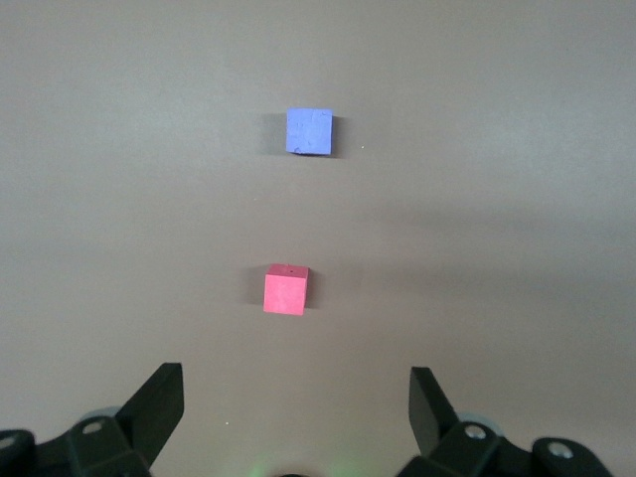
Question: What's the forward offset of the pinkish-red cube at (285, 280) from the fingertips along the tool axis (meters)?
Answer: Approx. 0.405 m.

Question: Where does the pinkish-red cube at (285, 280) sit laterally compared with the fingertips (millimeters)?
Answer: 43 mm to the left.

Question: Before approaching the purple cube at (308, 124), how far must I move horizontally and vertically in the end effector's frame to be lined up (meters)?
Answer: 0.007 m to the left, then 0.190 m up.

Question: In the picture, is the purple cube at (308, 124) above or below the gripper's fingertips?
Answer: Above.

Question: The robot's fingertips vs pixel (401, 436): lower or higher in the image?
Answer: Higher.

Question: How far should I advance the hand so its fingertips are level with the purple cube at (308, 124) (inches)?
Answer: Approx. 14.9 in.

